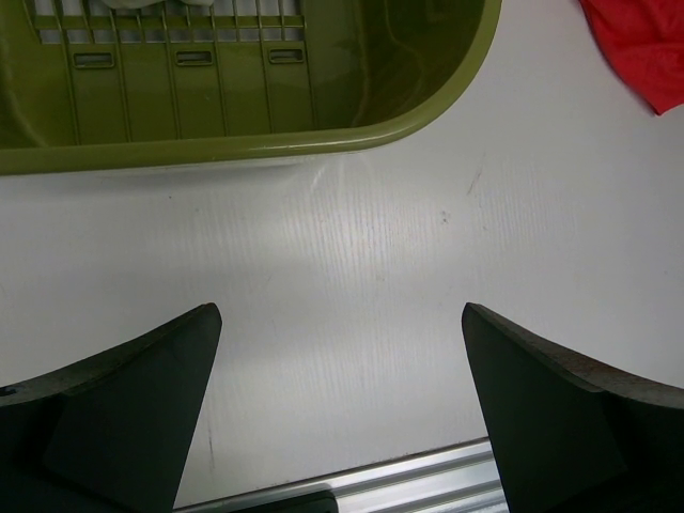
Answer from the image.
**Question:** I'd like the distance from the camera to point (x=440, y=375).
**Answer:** Roughly 36.7 centimetres.

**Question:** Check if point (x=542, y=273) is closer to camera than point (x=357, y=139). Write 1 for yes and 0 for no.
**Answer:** 0

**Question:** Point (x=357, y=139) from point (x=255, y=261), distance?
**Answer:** approx 18.1 centimetres

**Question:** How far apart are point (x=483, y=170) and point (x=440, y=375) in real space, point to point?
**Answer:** It's about 18.2 centimetres.

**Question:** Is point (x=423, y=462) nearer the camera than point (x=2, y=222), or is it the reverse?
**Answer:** Point (x=2, y=222).

